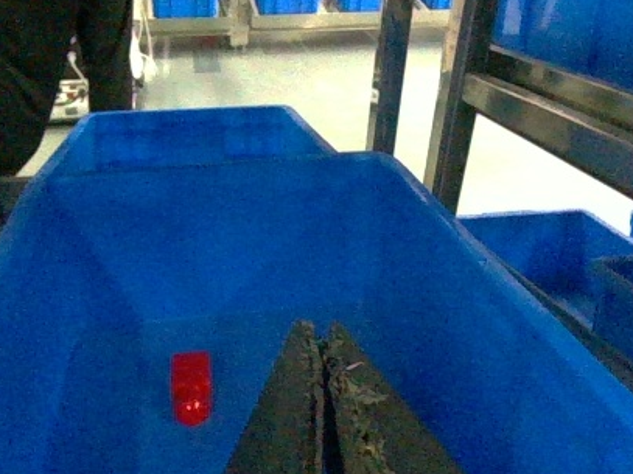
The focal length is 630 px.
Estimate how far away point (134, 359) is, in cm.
56.2
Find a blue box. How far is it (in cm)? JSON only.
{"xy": [503, 283], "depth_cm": 37.9}
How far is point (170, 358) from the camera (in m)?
0.566
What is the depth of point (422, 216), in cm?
49.7
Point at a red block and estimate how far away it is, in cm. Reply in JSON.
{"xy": [192, 387], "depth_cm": 50.4}
